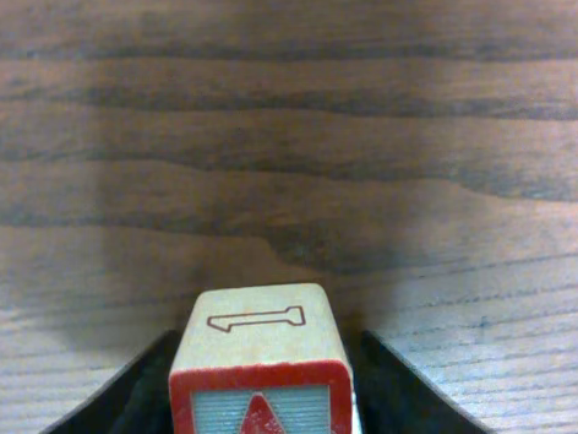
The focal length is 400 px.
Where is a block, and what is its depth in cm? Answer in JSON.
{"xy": [260, 373], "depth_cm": 6.4}
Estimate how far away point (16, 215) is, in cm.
8.6
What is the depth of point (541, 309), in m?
0.093
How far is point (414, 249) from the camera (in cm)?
8.9
